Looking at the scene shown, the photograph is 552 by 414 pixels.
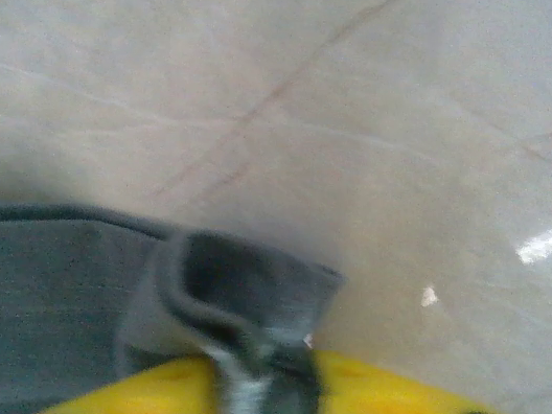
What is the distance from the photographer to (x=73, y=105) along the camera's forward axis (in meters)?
0.080

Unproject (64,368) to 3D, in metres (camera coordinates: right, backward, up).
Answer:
(-0.052, -0.097, -0.040)

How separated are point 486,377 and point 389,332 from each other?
0.079ft

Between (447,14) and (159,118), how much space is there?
0.173ft

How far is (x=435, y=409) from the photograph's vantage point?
6.4 cm

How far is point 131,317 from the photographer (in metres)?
0.087

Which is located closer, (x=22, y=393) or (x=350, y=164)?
(x=350, y=164)

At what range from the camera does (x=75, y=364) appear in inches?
3.78

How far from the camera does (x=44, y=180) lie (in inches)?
3.48

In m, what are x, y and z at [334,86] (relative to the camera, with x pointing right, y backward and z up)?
(0.010, -0.072, 0.021)

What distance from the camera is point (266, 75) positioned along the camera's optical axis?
0.239ft

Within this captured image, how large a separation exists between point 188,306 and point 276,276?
0.018 meters

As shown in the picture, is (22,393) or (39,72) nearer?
(39,72)

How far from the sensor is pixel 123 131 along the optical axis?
0.266 ft

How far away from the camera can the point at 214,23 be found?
0.071 m

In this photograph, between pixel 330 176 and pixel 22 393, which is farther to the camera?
pixel 22 393

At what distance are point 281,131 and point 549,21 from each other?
0.044m

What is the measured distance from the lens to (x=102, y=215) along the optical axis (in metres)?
0.086

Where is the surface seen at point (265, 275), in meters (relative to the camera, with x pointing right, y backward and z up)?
(-0.002, -0.082, -0.014)

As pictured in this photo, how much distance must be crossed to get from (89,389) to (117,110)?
2.72 inches
